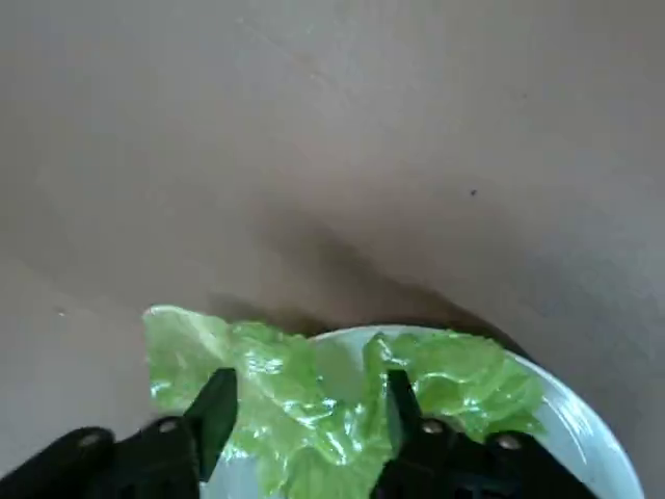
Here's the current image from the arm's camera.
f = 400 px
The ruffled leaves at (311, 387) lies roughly 6 mm from the fingertips.
